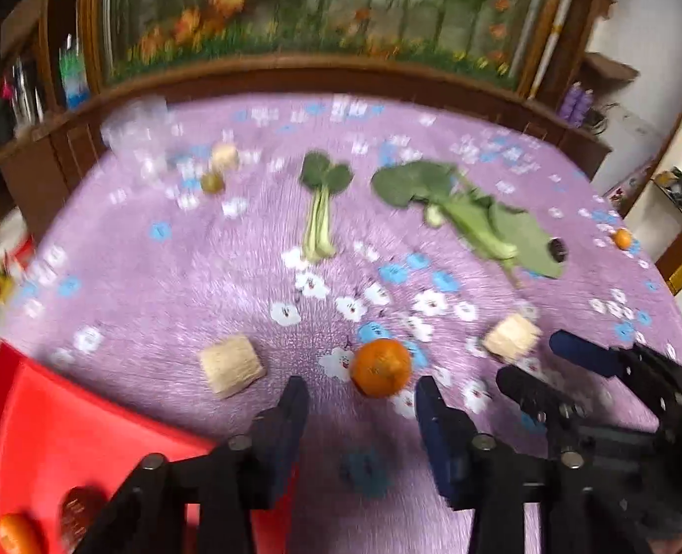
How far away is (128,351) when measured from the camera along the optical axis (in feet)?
0.541

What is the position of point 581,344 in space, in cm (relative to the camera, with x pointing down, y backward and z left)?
(4.0, -14.8, -15.5)

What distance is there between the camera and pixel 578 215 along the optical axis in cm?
35.0

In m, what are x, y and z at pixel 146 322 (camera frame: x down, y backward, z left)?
(0.029, -0.180, 0.137)

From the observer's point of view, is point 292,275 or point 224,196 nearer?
point 292,275

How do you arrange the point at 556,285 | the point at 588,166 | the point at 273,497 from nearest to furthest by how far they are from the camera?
1. the point at 273,497
2. the point at 556,285
3. the point at 588,166

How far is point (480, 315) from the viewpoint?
207 millimetres

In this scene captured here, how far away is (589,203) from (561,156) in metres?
0.181

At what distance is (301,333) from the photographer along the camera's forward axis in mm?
187

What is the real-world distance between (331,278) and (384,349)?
0.256 feet

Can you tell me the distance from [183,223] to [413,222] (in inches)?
8.18

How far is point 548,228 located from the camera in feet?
1.008

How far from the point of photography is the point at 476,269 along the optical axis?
238 mm

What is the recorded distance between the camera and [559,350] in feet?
0.540

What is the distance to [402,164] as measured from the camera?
0.322m

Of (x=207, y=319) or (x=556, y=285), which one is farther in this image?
(x=556, y=285)

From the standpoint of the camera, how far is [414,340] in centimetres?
19.0

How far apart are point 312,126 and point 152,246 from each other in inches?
10.90

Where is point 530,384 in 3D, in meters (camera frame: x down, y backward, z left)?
(0.053, -0.125, -0.095)

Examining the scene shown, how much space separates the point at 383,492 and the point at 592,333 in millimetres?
236

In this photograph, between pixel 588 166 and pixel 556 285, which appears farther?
pixel 588 166

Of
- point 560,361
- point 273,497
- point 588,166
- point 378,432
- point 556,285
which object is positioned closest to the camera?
point 273,497

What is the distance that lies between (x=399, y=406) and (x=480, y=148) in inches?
16.73
